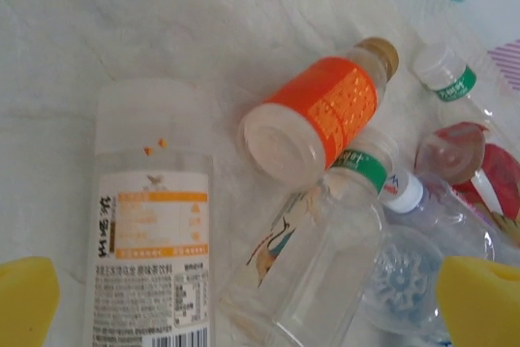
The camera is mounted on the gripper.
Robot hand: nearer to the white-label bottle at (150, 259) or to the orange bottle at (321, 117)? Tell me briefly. The nearer one: the white-label bottle.
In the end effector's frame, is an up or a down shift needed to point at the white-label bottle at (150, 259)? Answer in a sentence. It's down in the gripper's frame.
